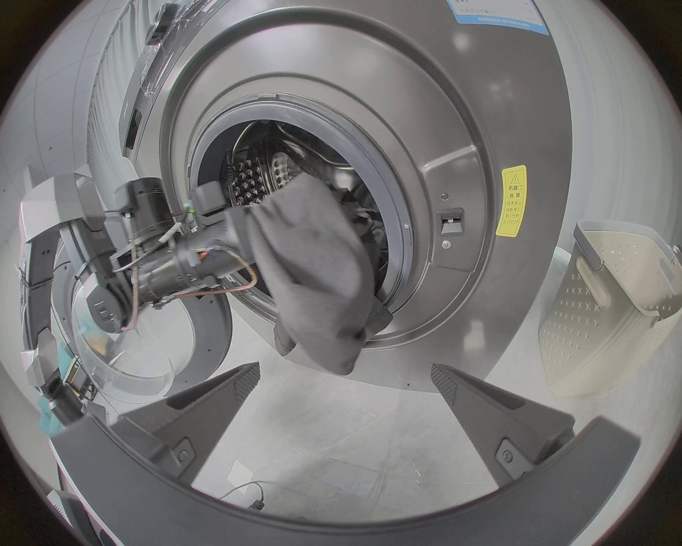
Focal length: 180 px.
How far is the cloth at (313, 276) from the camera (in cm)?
14.1
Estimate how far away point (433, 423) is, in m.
0.335
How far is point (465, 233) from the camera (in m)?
0.131
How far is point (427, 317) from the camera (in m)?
0.214
